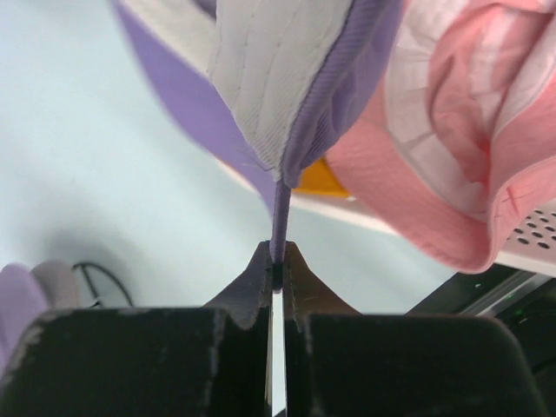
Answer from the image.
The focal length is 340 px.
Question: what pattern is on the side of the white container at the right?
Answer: small round holes

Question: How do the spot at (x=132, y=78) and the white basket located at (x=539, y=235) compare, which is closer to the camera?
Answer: the white basket located at (x=539, y=235)

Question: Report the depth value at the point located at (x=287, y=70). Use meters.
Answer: 0.086m

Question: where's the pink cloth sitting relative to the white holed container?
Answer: in it, partly over the rim

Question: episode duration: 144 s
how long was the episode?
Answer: 144 s

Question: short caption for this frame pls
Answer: Gripper holding purple and white fabric

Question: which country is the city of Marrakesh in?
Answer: Morocco

